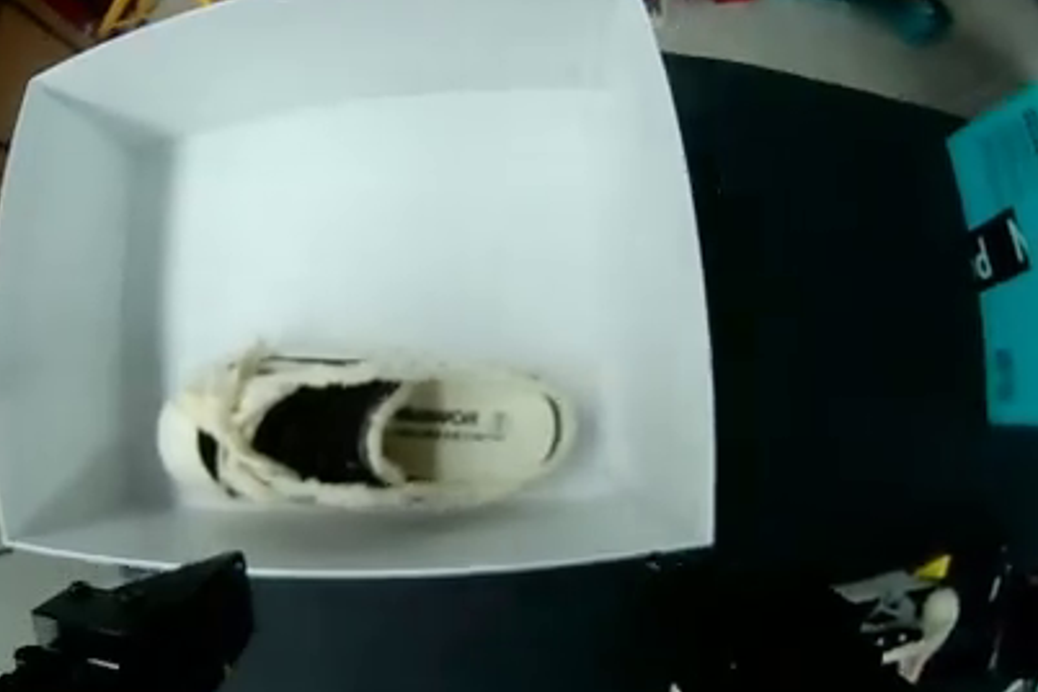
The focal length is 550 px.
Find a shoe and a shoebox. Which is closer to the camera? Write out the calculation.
Shoe: pixel (277, 429), depth ≈ 30.0 cm
Shoebox: pixel (424, 163), depth ≈ 36.0 cm
Depths: 30.0 < 36.0
Answer: shoe
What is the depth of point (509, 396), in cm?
31.8
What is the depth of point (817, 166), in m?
0.34
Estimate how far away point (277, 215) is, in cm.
36.6
